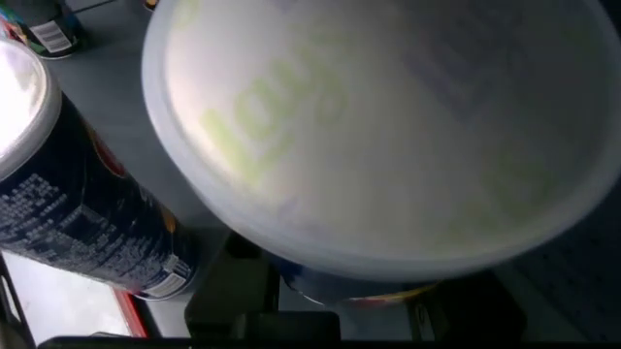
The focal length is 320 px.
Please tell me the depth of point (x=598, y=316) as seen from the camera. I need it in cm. 25.6
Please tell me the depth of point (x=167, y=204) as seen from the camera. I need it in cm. 30.4
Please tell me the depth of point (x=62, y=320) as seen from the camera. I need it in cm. 27.0
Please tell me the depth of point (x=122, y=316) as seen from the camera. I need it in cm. 26.5
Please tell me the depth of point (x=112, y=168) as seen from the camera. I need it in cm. 14.5
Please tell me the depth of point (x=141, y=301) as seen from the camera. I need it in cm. 26.3
